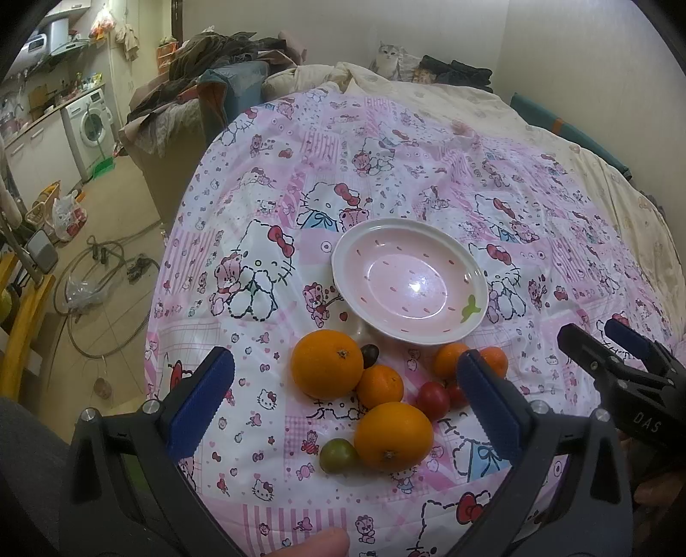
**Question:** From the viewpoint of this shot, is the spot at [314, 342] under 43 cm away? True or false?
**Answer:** True

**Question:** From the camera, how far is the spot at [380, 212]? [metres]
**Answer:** About 0.398 m

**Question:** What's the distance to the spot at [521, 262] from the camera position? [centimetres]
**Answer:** About 35.0 cm

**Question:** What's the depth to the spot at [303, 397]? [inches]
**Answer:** About 8.3 in

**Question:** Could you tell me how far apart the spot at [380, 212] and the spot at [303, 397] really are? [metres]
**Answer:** About 0.291 m

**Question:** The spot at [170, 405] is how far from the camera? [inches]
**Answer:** About 2.4 in

